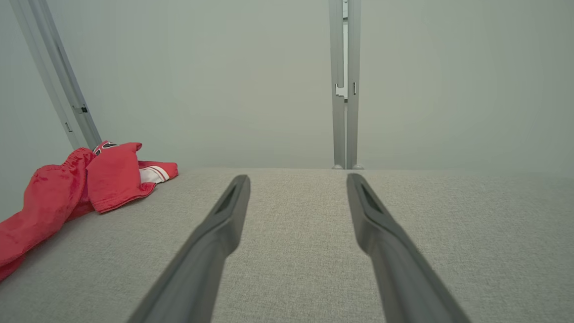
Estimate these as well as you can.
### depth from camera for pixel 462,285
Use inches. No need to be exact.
I'd estimate 9 inches.

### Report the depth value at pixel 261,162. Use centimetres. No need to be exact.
88 centimetres or so.

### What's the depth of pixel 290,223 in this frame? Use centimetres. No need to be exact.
35 centimetres or so.

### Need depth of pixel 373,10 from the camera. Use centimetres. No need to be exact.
Around 62 centimetres.

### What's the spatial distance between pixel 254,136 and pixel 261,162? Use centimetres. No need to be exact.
Estimated: 10 centimetres.

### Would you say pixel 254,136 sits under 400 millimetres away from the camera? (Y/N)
N

